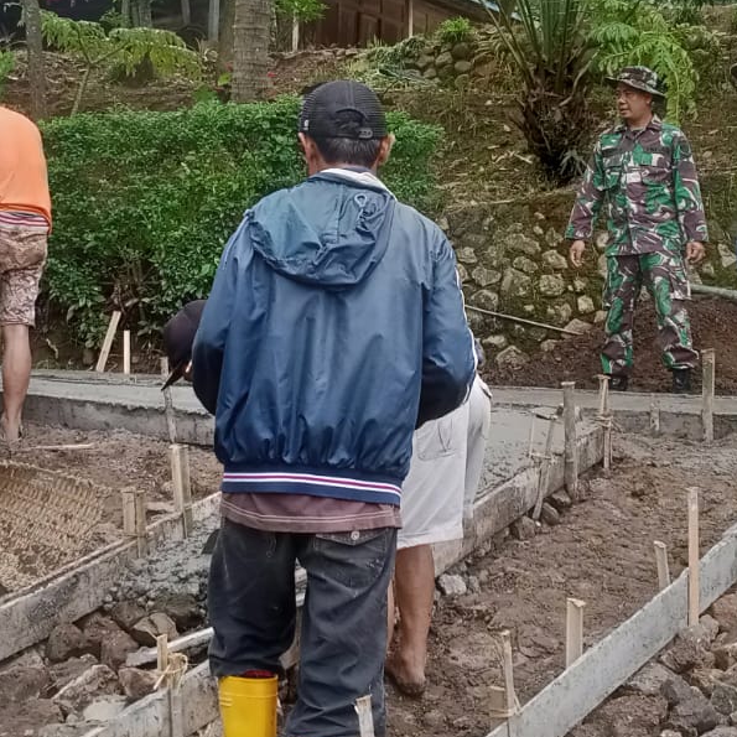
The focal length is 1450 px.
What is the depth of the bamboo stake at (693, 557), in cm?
409.4
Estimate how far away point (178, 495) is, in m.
4.867
